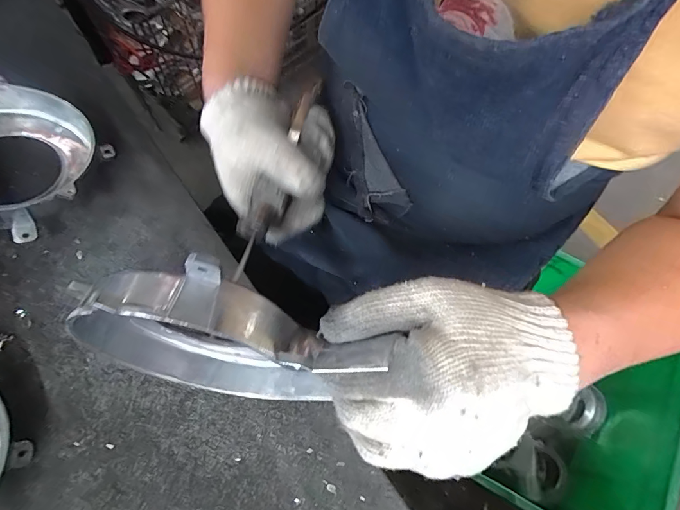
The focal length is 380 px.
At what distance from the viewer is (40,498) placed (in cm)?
27.0

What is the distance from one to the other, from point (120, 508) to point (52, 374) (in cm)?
11.6

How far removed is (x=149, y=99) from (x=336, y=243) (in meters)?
0.92

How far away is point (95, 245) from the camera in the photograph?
340 mm

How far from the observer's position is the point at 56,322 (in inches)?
12.27

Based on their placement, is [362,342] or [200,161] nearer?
[362,342]

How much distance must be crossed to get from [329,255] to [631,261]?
0.792 feet

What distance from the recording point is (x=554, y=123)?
24.4cm

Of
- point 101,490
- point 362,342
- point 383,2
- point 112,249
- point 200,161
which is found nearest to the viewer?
point 362,342

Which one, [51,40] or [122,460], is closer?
[122,460]

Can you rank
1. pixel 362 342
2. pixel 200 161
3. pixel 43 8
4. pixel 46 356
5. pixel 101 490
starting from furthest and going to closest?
pixel 200 161 > pixel 43 8 > pixel 46 356 > pixel 101 490 > pixel 362 342

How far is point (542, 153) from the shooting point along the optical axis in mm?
270

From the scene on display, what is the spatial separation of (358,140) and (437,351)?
9.18 inches

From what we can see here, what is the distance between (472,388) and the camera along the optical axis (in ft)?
0.59

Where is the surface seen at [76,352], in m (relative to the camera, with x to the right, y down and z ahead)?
(-0.215, 0.080, 0.305)

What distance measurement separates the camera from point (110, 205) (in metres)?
0.36

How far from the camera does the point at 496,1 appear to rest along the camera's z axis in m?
0.24

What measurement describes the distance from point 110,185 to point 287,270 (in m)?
0.19

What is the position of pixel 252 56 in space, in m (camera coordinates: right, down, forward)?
(-0.082, -0.183, 0.351)

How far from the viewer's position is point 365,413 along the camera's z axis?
0.663 ft

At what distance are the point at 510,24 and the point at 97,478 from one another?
1.386 ft

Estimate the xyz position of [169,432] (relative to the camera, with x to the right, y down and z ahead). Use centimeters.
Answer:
(-13.1, 13.7, 29.1)
